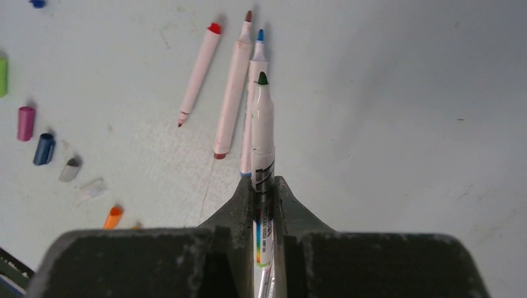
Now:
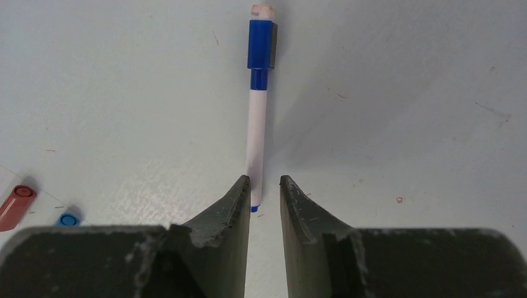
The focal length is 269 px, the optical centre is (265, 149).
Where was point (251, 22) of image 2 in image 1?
out of view
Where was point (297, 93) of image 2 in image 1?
out of view
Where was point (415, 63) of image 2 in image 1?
out of view
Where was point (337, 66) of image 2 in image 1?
out of view
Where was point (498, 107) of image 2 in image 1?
out of view
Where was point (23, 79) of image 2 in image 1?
out of view
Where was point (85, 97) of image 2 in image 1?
out of view
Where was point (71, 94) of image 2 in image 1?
out of view
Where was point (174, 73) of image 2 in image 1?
out of view
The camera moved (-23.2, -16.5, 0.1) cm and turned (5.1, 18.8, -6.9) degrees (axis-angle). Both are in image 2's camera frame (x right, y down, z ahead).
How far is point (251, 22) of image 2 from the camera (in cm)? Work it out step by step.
In image 1: out of view, so can't triangulate
Estimated depth ≈ 13.0 cm
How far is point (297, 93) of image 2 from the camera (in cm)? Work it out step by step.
In image 1: out of view, so can't triangulate
Estimated depth ≈ 14.8 cm
